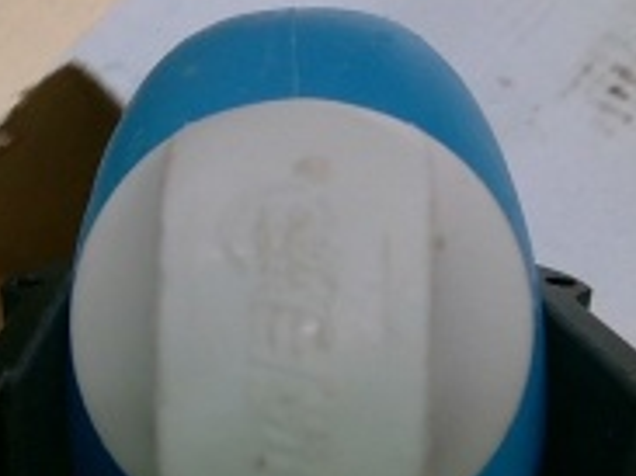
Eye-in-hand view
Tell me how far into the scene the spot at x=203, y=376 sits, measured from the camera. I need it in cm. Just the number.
6.6
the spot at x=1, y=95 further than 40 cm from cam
yes
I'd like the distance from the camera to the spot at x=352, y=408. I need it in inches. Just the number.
2.6
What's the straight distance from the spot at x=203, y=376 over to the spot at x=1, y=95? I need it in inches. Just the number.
18.7
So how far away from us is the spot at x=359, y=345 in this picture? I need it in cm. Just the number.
6.7
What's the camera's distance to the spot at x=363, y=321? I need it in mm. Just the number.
67
